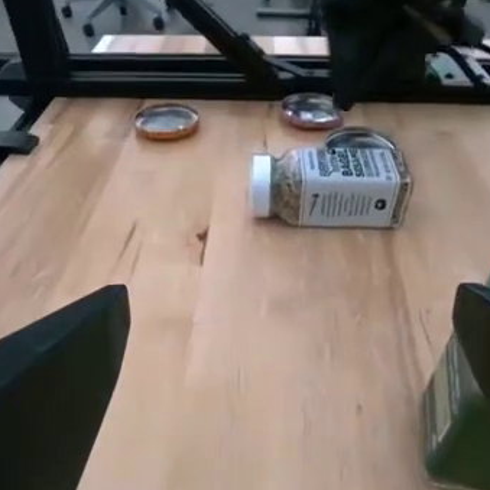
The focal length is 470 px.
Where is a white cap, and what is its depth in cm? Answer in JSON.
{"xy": [262, 161], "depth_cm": 32.6}
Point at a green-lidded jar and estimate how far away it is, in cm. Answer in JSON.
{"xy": [471, 461], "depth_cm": 18.5}
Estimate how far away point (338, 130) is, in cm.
42.3
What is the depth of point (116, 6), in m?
2.858
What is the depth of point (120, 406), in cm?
23.4
